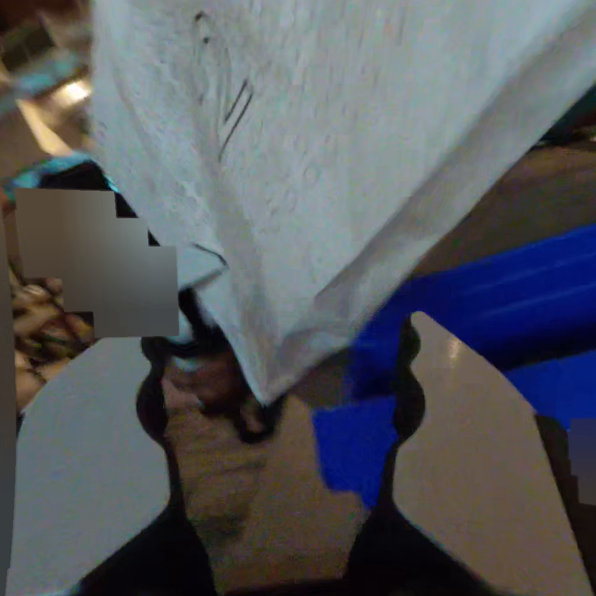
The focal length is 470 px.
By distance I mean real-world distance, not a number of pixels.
measured distance the point at 562,72 to the point at 529,485:
8.7 centimeters
the point at 478,100–the point at 503,313 distance:
37.9 centimeters
depth reading for the point at 478,100:
11.2 centimeters
distance from camera to the point at 255,186:
16.0 centimeters
nearest to cam (the point at 529,485|the point at 49,60):
the point at 529,485
the point at 119,6 vs the point at 562,72 farther:
the point at 119,6
camera-to-point at 503,313 distance:
45.3 centimeters
straight-line distance the point at 119,6 to the point at 255,186:
7.8 centimeters
